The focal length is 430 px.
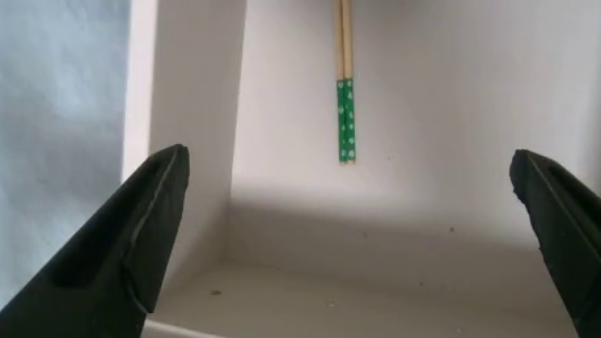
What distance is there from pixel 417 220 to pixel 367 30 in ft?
0.540

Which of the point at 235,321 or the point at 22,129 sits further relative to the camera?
the point at 22,129

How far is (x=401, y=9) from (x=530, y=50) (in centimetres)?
10.5

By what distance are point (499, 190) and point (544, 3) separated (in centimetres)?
14.8

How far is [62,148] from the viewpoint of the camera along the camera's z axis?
0.843 metres

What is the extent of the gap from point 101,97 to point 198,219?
57.2 centimetres

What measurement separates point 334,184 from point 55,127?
0.686 m

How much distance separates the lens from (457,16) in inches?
13.06

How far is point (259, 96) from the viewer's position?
37.9 cm

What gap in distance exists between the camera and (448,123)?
1.137ft

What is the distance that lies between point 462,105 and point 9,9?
86.6 centimetres

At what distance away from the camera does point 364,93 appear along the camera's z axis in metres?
0.359

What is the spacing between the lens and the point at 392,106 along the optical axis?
35.5 centimetres

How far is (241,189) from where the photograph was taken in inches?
15.55

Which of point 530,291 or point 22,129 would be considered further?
point 22,129

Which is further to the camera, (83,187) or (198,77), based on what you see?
(83,187)

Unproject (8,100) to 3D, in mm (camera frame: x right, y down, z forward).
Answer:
(-568, -135, 861)

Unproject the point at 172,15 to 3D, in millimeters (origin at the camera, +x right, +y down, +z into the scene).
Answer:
(-78, -95, 267)

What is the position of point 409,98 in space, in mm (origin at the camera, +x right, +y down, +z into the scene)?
(90, -58, 351)

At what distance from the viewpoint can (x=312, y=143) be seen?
14.82 inches

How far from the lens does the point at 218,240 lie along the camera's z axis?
38.2 cm
